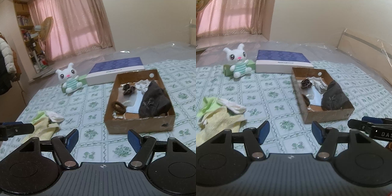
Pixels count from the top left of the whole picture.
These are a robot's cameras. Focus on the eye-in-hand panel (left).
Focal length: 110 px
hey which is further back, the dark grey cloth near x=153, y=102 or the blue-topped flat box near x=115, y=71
the blue-topped flat box
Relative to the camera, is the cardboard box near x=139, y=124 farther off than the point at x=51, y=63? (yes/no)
no
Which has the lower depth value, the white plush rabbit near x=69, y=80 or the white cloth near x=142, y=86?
the white cloth
